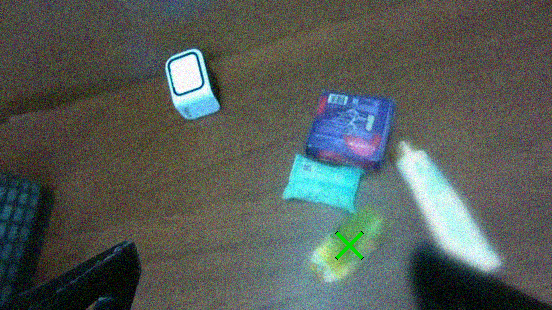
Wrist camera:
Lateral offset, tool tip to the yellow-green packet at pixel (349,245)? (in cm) right: 11.1
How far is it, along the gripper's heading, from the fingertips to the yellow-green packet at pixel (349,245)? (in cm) 24.8
